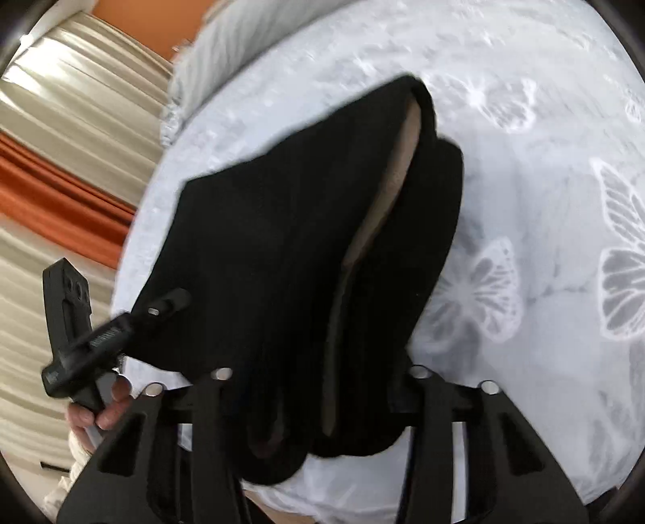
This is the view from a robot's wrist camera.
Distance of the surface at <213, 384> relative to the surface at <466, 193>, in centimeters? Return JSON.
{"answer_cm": 16.6}

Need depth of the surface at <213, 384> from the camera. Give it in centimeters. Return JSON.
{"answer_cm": 7.5}

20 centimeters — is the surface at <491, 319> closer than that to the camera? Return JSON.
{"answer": true}

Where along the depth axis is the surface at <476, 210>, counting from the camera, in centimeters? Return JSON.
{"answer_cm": 12.5}

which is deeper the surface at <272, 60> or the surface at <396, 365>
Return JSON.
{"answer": "surface at <272, 60>"}

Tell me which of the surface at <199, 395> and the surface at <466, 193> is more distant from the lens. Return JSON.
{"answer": "surface at <466, 193>"}

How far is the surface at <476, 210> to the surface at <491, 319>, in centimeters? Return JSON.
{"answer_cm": 6.5}

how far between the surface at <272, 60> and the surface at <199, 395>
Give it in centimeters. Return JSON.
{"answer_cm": 77.7}

